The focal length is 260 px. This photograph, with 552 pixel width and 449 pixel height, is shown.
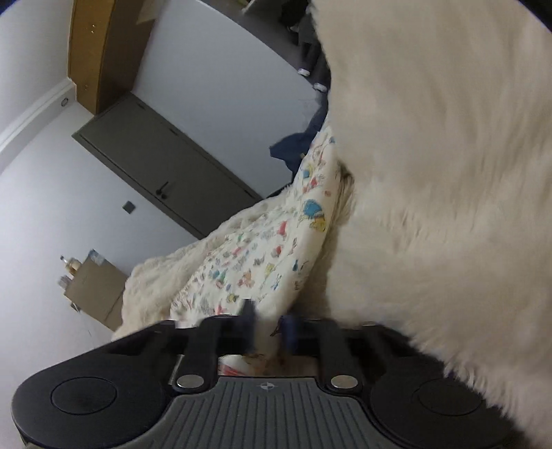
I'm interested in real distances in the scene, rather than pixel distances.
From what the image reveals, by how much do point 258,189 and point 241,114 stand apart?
3.014ft

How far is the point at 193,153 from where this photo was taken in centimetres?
254.0

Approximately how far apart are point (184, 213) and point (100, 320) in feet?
4.19

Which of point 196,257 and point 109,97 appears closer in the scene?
point 196,257

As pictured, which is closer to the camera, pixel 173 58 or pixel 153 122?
pixel 173 58

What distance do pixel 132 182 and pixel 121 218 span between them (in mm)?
370

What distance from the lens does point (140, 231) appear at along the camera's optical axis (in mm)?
2112

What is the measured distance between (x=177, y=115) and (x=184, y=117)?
9.0 cm

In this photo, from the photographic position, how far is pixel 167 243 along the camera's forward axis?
87.71 inches

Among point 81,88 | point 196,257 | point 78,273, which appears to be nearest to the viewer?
point 196,257

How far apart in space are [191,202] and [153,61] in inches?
59.94

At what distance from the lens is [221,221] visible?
256.5 cm

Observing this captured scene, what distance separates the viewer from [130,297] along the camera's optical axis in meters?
0.69

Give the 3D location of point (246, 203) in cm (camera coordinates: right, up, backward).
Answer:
(-24.1, 47.7, -277.0)

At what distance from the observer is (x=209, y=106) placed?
213.4cm

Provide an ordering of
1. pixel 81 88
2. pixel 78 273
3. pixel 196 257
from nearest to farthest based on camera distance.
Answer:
pixel 196 257 → pixel 78 273 → pixel 81 88

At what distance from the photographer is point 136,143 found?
7.297 ft

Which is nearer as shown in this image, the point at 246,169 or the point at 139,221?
the point at 139,221

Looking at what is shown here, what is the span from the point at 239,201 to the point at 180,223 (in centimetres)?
69.8

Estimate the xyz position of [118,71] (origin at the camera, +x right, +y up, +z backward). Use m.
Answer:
(-1.411, 1.653, -1.713)

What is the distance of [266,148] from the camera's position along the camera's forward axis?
230.9cm

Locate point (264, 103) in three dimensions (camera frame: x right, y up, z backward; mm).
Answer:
(-33, 1189, -1916)

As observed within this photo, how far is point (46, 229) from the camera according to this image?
5.305 ft
